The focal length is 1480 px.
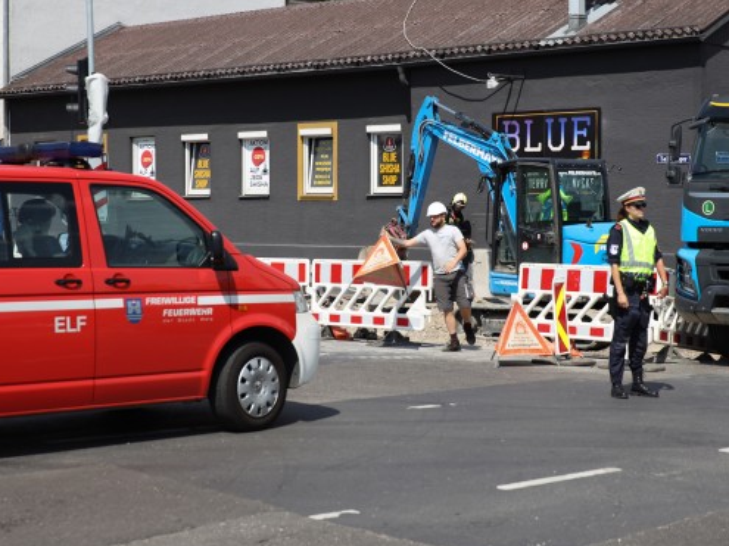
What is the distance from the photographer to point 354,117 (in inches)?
1282

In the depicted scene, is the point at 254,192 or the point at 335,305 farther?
the point at 254,192

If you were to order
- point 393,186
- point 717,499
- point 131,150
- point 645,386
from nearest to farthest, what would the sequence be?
point 717,499
point 645,386
point 393,186
point 131,150

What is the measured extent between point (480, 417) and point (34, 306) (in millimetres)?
3969

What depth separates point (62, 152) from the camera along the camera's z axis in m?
12.2

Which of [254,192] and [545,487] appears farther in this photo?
[254,192]

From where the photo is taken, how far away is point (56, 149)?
12284 millimetres

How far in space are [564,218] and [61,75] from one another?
20.3 metres

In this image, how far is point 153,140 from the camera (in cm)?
3731

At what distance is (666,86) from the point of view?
26.7m

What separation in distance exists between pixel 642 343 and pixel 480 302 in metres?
9.15

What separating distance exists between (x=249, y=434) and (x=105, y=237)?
6.18ft

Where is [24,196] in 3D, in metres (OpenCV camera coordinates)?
(-2.29, -0.52, 10.06)

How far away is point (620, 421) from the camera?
11.8 metres

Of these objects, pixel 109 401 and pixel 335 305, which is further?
pixel 335 305

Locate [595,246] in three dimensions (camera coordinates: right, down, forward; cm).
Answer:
(339, -39, 2161)

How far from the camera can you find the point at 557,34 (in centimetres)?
2845

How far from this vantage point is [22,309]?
9.84 m

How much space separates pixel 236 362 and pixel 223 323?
1.06ft

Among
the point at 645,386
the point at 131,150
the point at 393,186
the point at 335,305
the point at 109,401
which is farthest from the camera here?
the point at 131,150

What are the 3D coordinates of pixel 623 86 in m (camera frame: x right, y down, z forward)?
(4.80, -3.46, 27.30)

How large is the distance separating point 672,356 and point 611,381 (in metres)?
4.50

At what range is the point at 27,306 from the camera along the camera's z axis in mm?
9865
